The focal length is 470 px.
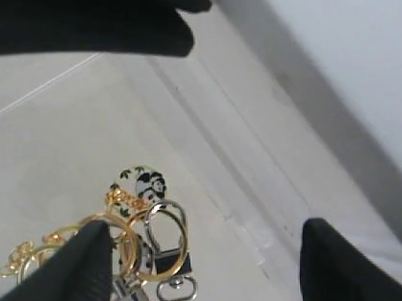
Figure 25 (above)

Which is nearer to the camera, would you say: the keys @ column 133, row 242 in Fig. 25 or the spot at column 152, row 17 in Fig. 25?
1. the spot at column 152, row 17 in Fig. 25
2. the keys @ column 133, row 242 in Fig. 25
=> 1
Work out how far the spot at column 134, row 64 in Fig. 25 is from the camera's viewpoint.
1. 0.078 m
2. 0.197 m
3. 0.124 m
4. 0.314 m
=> 4
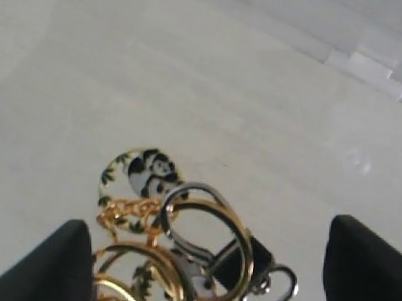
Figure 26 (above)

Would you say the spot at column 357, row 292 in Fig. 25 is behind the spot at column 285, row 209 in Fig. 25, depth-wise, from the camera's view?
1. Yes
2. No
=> 2
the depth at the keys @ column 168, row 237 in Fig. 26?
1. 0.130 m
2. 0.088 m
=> 1
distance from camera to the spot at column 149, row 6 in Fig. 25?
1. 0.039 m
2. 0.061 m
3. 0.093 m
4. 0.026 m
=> 3
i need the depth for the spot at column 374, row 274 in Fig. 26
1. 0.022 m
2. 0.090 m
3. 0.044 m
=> 2
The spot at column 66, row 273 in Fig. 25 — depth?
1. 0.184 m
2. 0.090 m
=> 2
